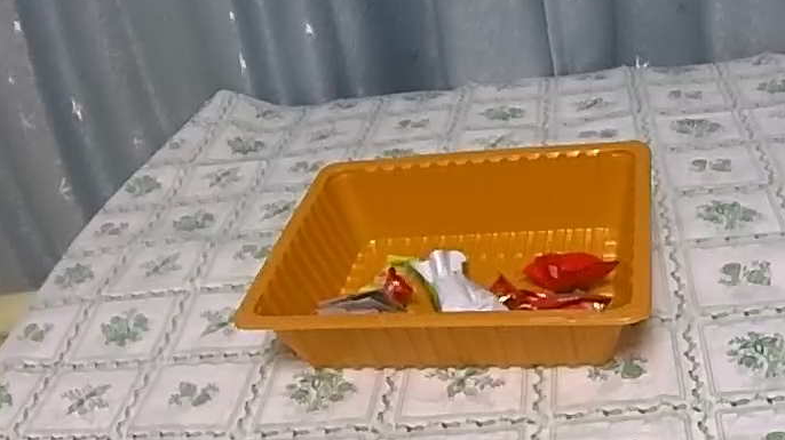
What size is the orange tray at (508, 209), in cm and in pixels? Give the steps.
Physical span ≈ 27.1 cm
Opposite edges: (266, 261), (650, 252)
Span in the image = √((650 - 266)² + (261 - 252)²) = 384 px
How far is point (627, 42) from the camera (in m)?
1.020
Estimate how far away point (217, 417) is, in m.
0.567
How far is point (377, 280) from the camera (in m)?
0.666
